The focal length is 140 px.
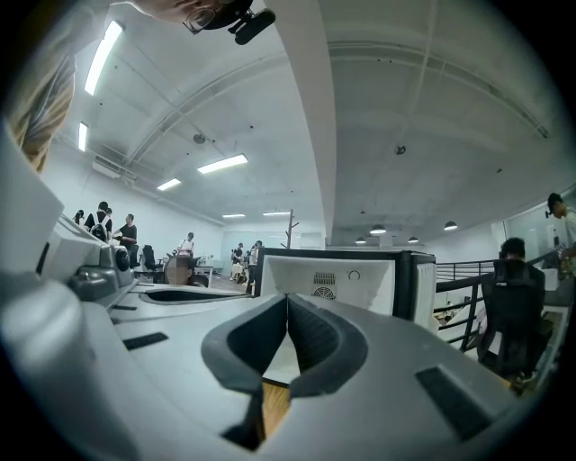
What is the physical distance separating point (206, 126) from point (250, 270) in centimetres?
366.4

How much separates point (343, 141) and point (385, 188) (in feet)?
6.799

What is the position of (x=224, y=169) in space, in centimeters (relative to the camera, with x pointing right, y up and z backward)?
(-182.3, 167.1, -351.1)

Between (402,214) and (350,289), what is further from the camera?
(402,214)

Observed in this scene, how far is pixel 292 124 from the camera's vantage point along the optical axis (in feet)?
7.080

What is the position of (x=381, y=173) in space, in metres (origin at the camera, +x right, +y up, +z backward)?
(2.294, 1.352, -2.842)

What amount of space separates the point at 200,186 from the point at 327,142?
4.845 meters

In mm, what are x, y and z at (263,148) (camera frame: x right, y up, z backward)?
(-560, 1795, -2769)

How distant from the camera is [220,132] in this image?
227.3cm

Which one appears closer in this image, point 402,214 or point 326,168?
point 326,168

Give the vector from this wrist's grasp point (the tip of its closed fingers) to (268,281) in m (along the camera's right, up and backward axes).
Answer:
(-0.054, -0.114, -0.300)

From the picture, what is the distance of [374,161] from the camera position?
2.569 meters

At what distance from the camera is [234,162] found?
2.154 metres

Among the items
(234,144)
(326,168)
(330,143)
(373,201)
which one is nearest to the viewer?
(330,143)

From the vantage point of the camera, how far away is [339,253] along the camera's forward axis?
1.141 ft

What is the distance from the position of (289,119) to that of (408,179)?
328.9 cm

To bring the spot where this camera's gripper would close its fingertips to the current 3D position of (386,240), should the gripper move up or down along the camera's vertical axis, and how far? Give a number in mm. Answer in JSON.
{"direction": "down", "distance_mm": 470}

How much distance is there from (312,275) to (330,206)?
1.961 metres

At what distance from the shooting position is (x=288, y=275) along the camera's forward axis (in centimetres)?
55.8

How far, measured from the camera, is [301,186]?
428.2cm

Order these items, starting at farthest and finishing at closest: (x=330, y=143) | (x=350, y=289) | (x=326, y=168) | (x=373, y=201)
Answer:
(x=373, y=201), (x=326, y=168), (x=330, y=143), (x=350, y=289)

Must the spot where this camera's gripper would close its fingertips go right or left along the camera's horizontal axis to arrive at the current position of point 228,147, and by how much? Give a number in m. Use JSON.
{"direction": "left", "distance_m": 1.364}

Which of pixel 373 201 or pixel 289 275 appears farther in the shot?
pixel 373 201

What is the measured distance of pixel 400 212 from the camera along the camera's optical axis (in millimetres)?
4235

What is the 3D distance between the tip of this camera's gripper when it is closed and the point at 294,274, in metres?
0.472

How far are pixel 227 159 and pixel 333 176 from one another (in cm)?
179.4

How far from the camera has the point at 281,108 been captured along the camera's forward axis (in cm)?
183.7
